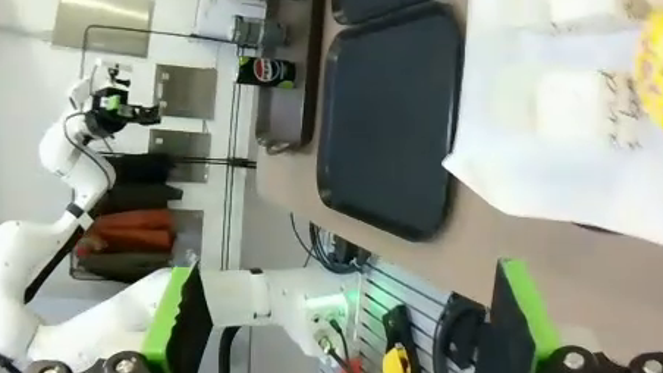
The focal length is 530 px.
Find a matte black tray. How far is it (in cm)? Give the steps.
Location: (392, 69)
Edges: (378, 226), (398, 14)
Apparent span = √((398 − 378)² + (226 − 14)²) = 213 px
Real span ≈ 26.2 cm
Distance from the camera = focal length × real span / apparent span = 530 × 26.2 / 213 = 65.2 cm
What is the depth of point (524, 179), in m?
0.396
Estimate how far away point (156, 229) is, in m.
4.056
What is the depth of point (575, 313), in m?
0.366
